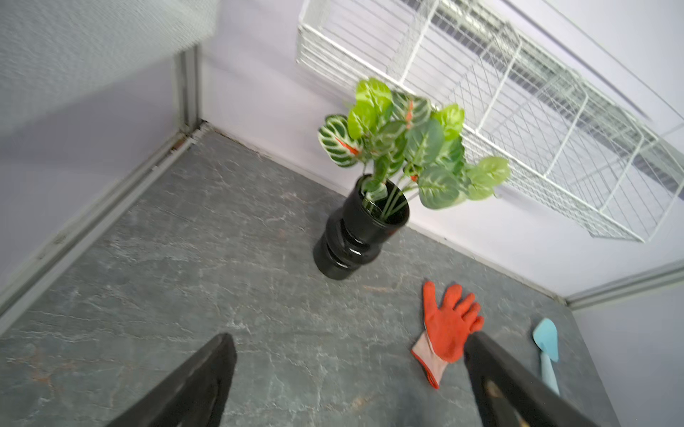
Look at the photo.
[INFO] fingertips to the leafy plant at (395, 132) along approach axis: 20.7 cm.
[INFO] sideways alignment to the leafy plant at (395, 132): 5.5 cm right.
[INFO] sideways move to the black ribbed vase at (347, 246): 0.5 cm right.
[INFO] Camera frame vertical offset sign from the gripper axis for the leafy plant at (395, 132): Up.
